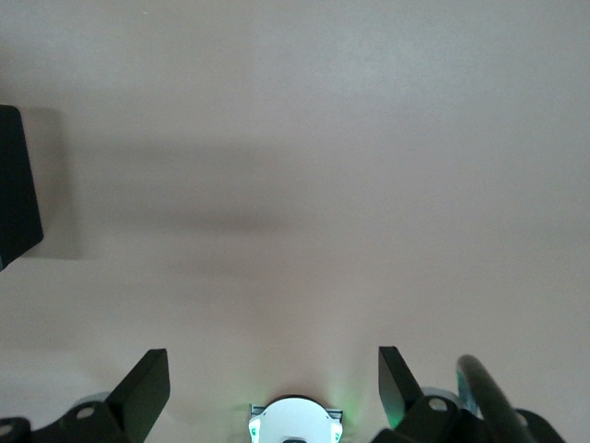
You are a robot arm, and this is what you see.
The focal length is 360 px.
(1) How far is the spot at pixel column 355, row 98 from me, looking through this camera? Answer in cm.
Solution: It's 52.6 cm away.
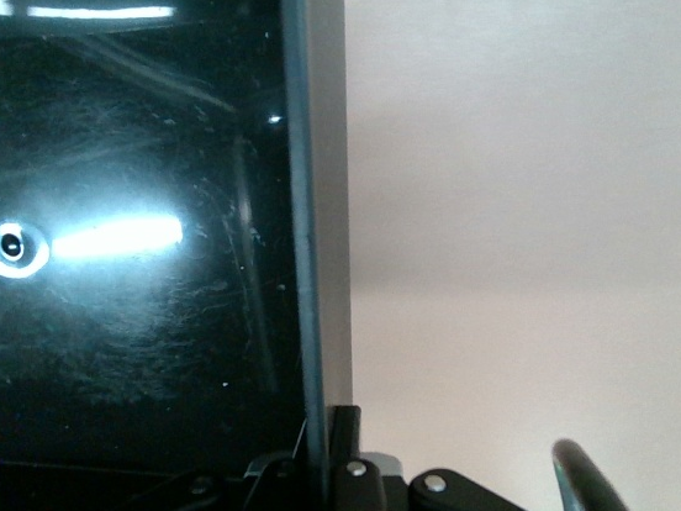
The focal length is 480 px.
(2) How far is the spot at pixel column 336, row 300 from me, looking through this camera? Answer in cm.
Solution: It's 14.0 cm away.
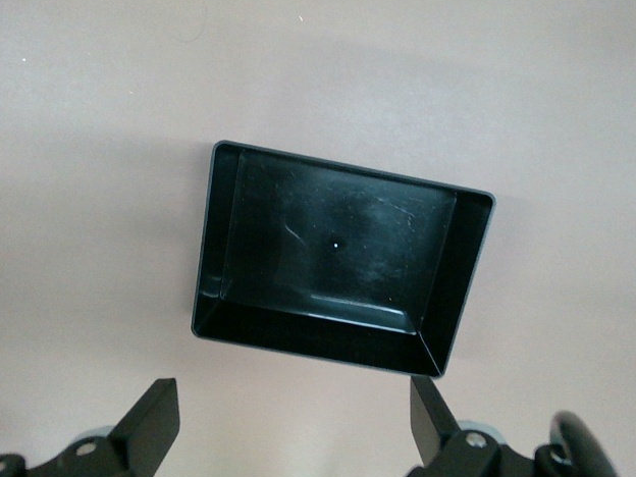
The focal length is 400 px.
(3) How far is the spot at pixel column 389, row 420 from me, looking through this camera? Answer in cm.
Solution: It's 62.9 cm away.
